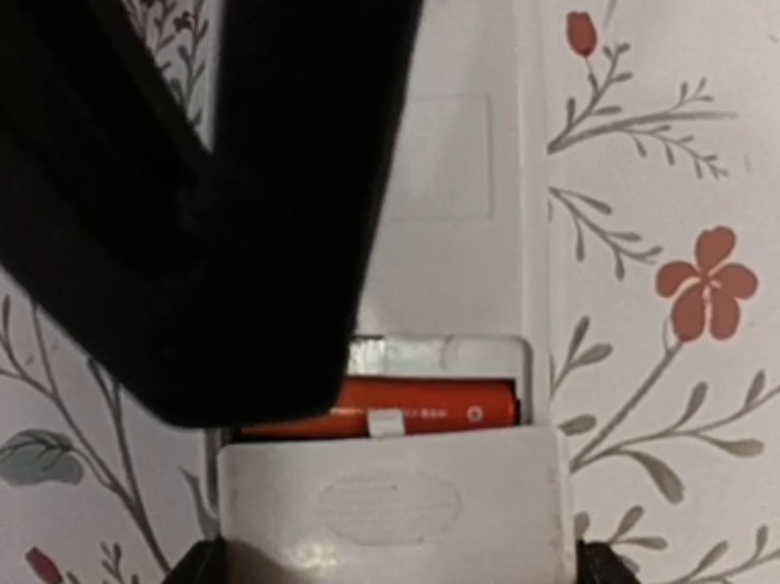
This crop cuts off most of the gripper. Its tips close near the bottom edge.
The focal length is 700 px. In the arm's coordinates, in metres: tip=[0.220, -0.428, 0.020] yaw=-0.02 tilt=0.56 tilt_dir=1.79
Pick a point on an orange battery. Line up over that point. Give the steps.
Orange battery: pixel (435, 404)
Going straight down, the gripper lands at: (401, 582)
Error right in the picture ≈ 0.004 m
Error up in the picture ≈ 0.027 m
Picture right, in the arm's axes = (cos(yaw), sin(yaw)) = (cos(-0.02), sin(-0.02)) = (1.000, -0.020)
Picture up, in the arm's axes = (-sin(yaw), cos(yaw)) = (0.020, 1.000)
Move = error right · picture right + error up · picture up = 0.004 · (1.000, -0.020) + 0.027 · (0.020, 1.000) = (0.005, 0.027) m
Target = tip + move = (0.220, -0.428) + (0.005, 0.027) = (0.225, -0.401) m
Length of the move = √(0.005² + 0.027²) = 0.027 m
Already lined up (within 0.02 m)? 0.027 ≥ 0.02, so no
